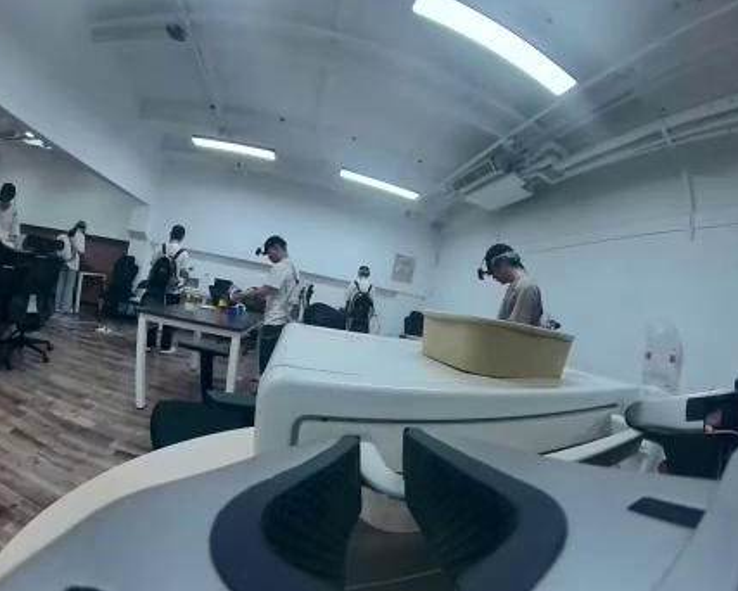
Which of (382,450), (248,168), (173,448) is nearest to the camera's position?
(382,450)

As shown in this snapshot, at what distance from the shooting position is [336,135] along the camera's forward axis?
10.962 ft

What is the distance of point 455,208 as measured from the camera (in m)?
4.479

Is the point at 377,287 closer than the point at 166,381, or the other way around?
the point at 166,381

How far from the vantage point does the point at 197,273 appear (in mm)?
3830

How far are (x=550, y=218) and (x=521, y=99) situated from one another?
4.628ft

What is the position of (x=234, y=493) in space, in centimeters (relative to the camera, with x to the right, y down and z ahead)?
(-3.8, 5.5, 5.7)

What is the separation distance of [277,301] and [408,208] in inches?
133.07

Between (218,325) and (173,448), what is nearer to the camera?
(173,448)

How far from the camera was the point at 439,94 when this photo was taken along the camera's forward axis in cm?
230.8

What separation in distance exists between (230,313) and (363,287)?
192.2 cm

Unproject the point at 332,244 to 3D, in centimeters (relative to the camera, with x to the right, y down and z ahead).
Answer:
(-62.6, -88.4, 444.8)

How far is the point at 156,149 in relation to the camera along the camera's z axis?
319.3 cm

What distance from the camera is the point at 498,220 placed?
11.809 ft

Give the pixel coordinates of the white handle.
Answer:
[377,467]

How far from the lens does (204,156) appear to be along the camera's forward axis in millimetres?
3697

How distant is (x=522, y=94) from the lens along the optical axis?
1.976m

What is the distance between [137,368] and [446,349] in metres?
2.216
